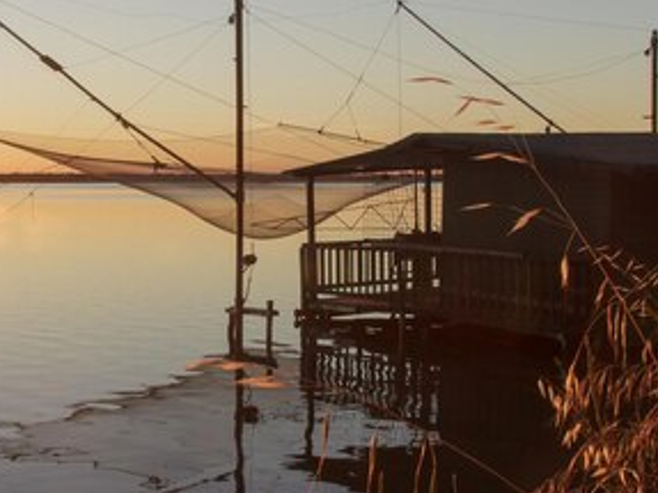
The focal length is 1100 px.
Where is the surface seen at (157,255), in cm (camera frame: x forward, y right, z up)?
(6079, -961, -52)

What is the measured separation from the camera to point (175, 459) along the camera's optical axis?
51.8 feet

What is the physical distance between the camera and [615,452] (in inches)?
189

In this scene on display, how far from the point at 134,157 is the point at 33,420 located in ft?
32.1

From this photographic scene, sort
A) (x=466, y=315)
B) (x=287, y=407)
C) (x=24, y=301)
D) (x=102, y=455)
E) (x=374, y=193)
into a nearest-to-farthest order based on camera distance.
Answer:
(x=102, y=455)
(x=287, y=407)
(x=466, y=315)
(x=374, y=193)
(x=24, y=301)

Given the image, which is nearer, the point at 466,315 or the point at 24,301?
the point at 466,315

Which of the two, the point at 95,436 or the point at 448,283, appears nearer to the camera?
the point at 95,436

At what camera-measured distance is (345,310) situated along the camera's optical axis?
27.5 meters

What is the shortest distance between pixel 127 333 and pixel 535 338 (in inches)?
445

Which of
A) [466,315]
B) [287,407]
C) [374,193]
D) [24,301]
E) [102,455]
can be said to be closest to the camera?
[102,455]

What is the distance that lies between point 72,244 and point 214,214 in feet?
154

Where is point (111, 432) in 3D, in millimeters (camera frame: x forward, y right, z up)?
(17623, -3523, -3002)

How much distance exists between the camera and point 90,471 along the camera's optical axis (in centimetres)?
1510

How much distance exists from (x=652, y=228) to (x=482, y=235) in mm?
3984

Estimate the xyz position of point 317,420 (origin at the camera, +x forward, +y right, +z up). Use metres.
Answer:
(18.37, -0.20, -2.89)

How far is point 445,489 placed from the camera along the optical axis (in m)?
13.8

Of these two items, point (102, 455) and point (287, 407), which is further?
point (287, 407)

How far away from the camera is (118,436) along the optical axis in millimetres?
17292

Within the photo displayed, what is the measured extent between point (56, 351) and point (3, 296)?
525 inches

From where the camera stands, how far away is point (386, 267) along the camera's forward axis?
28.7 m

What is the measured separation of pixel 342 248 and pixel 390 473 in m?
12.5

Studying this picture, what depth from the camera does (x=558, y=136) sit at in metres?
26.0

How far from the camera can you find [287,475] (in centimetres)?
1478
